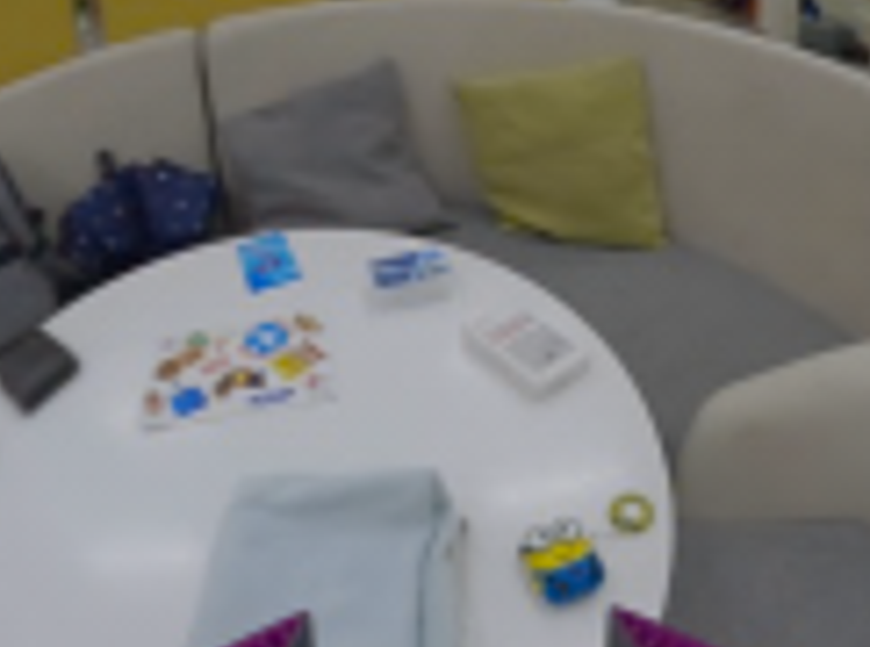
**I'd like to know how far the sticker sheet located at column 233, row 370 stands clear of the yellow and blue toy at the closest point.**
26.1 cm

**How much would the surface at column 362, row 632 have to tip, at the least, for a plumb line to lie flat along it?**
87°

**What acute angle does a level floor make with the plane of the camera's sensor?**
52°

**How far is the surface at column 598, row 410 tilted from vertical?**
90°

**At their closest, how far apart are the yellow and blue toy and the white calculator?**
16.3 cm

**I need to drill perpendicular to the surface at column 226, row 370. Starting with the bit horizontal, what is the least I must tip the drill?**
87°

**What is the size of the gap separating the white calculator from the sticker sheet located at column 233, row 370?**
14.0 cm

